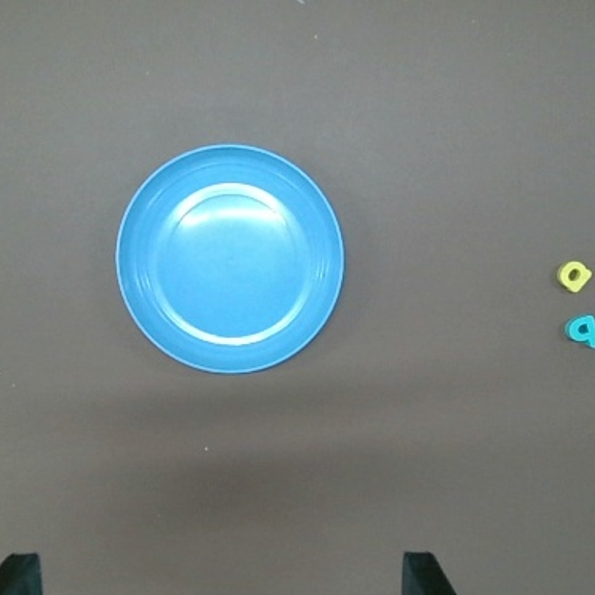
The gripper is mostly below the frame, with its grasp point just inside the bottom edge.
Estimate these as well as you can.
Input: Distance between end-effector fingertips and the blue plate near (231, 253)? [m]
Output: 0.409m
